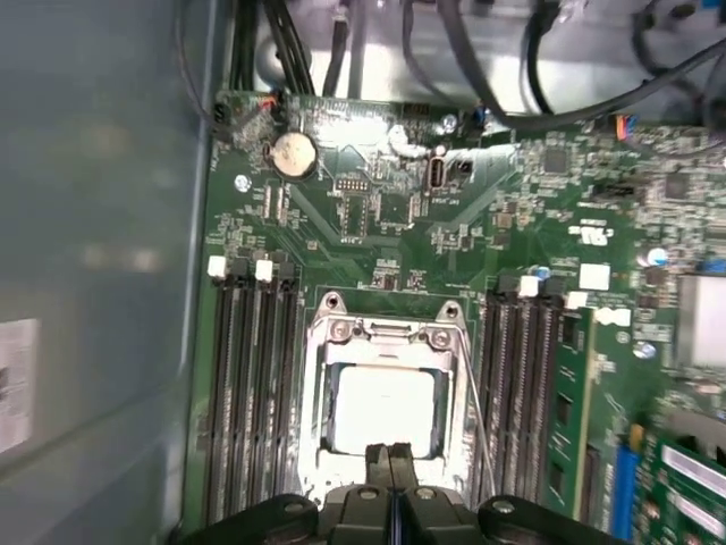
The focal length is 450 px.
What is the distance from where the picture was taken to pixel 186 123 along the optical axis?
19.1 cm

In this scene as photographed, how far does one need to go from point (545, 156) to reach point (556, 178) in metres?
0.012

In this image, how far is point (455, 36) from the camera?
0.502ft

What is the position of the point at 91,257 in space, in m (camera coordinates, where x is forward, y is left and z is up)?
(0.131, 0.079, 0.006)

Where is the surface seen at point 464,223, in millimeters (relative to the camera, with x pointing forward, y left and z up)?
(213, -49, 26)

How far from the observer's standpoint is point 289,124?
0.213 m

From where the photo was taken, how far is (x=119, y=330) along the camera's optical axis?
15.0 centimetres

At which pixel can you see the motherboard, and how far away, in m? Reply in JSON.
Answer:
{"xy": [374, 215], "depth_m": 0.213}

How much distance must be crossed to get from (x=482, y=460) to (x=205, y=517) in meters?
0.133

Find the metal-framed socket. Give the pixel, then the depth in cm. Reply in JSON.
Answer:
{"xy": [319, 393], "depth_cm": 20.9}

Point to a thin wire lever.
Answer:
(474,397)

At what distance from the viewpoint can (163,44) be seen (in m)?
0.165

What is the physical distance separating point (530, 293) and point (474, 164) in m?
0.066

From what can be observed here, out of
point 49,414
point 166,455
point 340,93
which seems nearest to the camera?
point 49,414

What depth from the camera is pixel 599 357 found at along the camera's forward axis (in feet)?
0.698

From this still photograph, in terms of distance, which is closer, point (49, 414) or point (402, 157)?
point (49, 414)

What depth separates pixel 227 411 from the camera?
0.210 m

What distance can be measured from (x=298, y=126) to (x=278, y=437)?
14.7 cm

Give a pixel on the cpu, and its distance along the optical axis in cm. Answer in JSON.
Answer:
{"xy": [383, 407], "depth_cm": 20.4}

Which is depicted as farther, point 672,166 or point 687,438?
point 672,166

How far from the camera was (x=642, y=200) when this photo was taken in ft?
0.692

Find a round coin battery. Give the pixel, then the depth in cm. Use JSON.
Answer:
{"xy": [292, 153], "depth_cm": 20.7}
